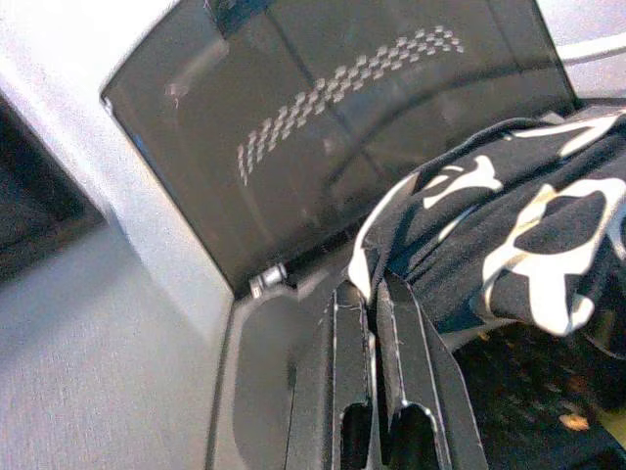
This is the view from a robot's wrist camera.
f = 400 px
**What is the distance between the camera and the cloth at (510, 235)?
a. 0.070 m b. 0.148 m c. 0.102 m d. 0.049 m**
c. 0.102 m

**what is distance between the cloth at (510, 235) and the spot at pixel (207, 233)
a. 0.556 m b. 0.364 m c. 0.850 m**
b. 0.364 m

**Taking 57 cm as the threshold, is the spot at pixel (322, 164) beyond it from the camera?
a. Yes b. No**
b. No

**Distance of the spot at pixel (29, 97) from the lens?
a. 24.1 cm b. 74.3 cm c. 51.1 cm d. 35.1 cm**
c. 51.1 cm

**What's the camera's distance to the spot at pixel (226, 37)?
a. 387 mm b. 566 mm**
a. 387 mm

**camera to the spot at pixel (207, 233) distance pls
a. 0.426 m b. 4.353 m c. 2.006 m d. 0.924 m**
a. 0.426 m

